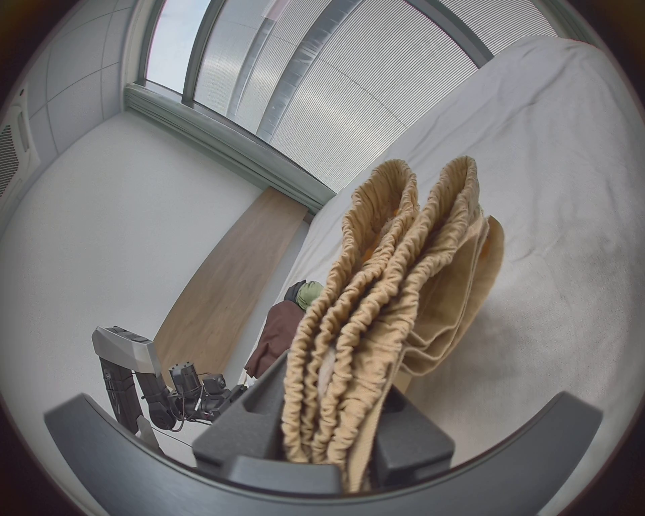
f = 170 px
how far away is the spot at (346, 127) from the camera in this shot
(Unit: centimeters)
About 97.6 cm from the camera.
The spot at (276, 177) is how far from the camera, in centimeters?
That's 126.8 cm.
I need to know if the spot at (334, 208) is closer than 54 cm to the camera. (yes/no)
No
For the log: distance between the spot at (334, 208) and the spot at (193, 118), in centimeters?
134.1 cm
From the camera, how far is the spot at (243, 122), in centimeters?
111.2 cm or so.
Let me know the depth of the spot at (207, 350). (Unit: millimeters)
717 mm from the camera.
